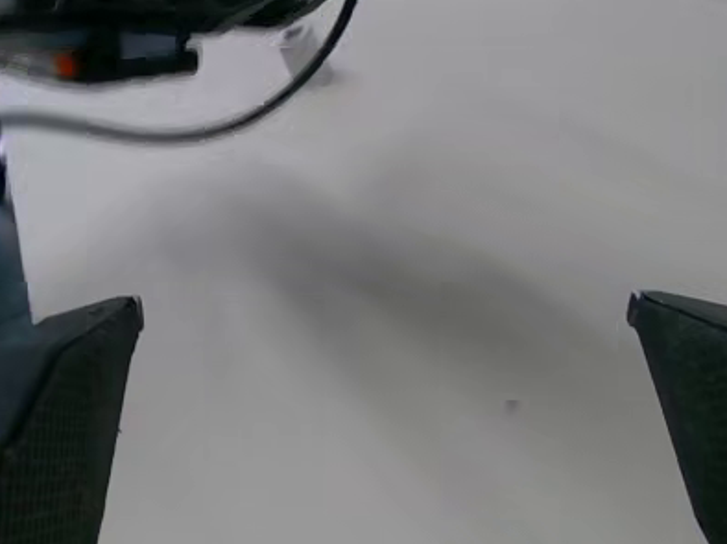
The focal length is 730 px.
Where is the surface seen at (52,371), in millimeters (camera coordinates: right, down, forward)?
(-31, 10, 71)

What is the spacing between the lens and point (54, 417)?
0.070 meters

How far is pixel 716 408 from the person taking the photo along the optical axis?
0.279 ft

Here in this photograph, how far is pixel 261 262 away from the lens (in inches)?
13.66

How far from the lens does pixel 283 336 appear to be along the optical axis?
0.309 meters

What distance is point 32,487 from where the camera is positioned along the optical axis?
64 mm

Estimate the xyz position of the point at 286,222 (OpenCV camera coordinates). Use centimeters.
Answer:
(-3.8, -2.5, 36.2)

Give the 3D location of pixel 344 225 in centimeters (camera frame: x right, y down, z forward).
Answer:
(-0.9, -2.2, 34.5)

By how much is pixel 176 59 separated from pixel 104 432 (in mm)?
176

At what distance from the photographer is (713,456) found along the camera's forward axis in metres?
0.086

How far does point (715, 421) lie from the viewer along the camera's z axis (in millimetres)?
86

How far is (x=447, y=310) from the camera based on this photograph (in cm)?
28.8

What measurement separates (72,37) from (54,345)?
17.0 cm

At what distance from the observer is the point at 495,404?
0.248 metres
